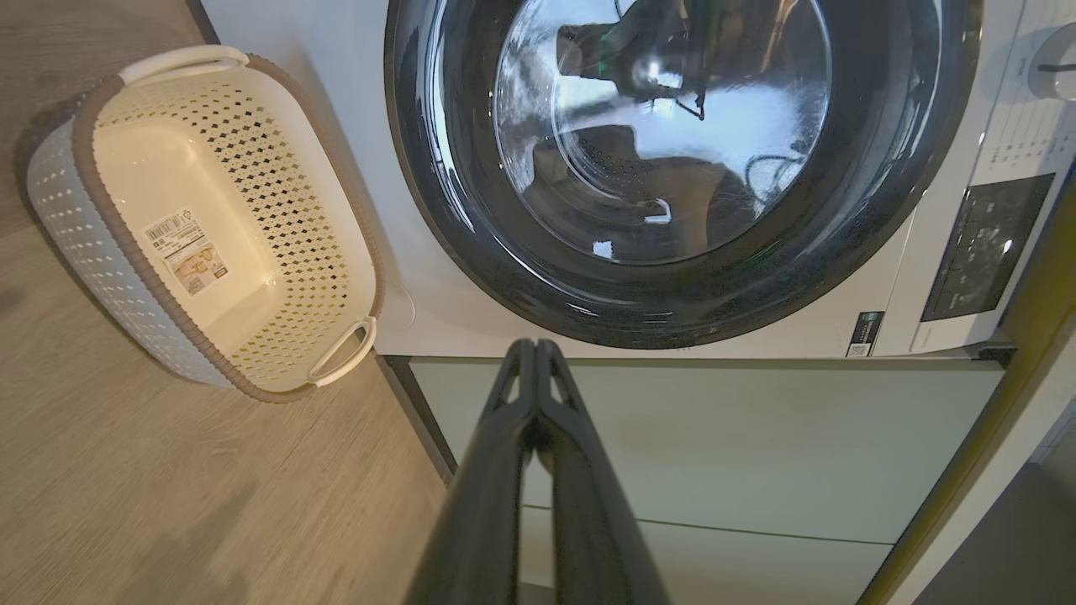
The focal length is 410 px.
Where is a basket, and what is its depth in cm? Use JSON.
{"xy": [192, 198], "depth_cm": 43.4}
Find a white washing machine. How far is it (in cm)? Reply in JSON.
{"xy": [693, 177], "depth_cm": 42.3}
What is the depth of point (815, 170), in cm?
38.0
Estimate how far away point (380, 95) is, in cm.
43.3
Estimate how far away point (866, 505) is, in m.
0.595
